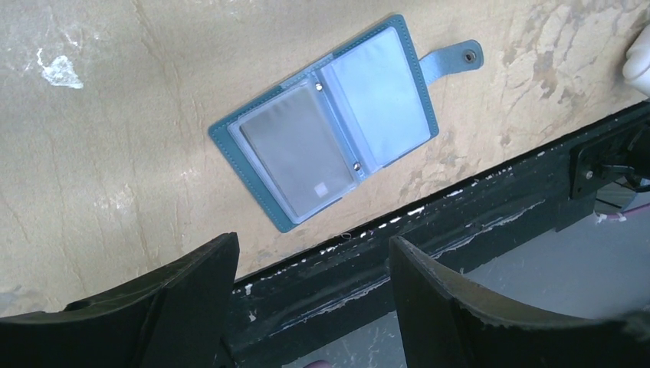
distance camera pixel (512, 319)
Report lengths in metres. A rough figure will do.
0.06
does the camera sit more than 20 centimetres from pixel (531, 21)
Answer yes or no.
Yes
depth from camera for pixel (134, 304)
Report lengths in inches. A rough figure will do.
3
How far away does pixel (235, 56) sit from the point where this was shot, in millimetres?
208
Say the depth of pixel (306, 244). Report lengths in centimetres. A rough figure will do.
29
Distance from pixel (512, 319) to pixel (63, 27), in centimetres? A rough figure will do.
23
